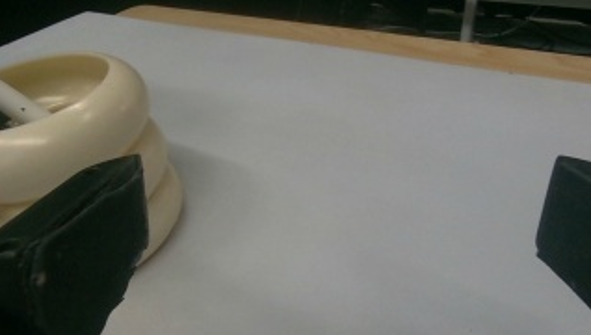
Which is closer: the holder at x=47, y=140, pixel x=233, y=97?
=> holder at x=47, y=140
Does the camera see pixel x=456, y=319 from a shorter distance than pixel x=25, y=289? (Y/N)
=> N
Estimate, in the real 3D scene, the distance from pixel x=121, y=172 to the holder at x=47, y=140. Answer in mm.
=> 108
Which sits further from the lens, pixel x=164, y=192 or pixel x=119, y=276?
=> pixel x=164, y=192
